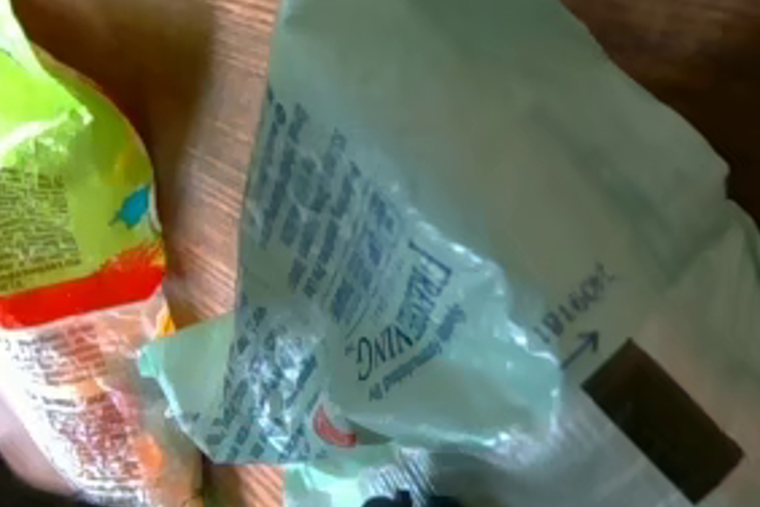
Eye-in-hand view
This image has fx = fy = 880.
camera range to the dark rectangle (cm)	6.6
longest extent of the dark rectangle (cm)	1.2
